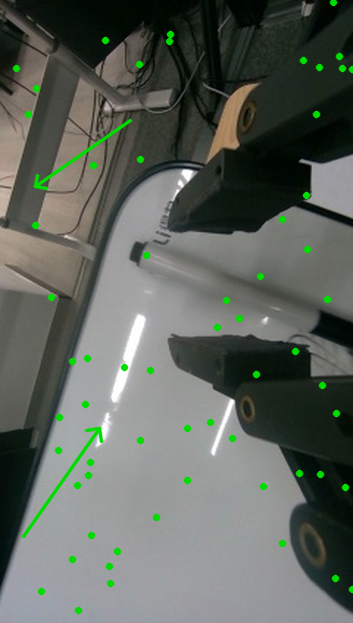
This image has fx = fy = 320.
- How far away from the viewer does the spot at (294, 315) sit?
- 129 mm
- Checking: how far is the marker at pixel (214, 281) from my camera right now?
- 126 mm
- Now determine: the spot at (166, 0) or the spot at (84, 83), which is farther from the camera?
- The spot at (84, 83)
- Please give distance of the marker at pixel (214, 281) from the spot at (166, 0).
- 1941 mm
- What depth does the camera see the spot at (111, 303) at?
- 131 mm
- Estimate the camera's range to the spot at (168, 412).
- 138 mm
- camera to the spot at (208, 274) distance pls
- 126 mm
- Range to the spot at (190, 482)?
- 142 mm
